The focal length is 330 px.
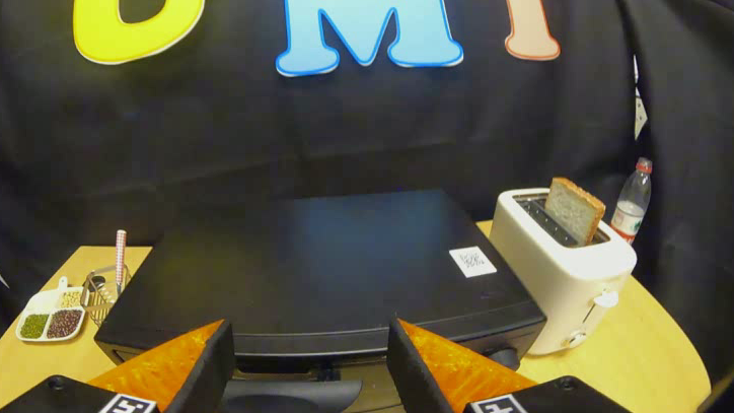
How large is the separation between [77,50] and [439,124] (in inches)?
28.39

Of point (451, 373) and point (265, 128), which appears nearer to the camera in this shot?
point (451, 373)

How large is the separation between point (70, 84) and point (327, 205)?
0.557m

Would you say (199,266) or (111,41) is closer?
(199,266)

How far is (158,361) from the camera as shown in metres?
0.088

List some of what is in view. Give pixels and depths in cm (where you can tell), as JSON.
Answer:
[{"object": "white pop-up toaster", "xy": [566, 270], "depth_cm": 27.3}, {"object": "curved door handle", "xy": [288, 401]}, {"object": "small metal utensil holder", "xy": [103, 290]}, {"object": "plastic bottle", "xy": [631, 202]}, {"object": "black toaster oven", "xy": [319, 273], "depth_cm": 24.7}]

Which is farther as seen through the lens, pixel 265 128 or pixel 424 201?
pixel 265 128

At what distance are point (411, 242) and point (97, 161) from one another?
57.8 centimetres

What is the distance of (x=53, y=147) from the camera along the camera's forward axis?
405mm

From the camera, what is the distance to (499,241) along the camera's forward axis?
42.9cm

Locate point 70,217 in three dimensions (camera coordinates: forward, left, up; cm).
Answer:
(47.7, 62.2, -4.0)

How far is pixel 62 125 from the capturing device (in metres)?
0.394

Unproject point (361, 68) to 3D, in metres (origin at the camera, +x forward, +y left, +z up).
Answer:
(0.513, 0.003, 0.269)

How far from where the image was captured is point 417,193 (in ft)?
1.270

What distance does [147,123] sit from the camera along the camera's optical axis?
1.492 ft

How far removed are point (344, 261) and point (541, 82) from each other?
65.6 centimetres

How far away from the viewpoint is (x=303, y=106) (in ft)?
1.705

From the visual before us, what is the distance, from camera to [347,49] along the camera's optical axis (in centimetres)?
49.2
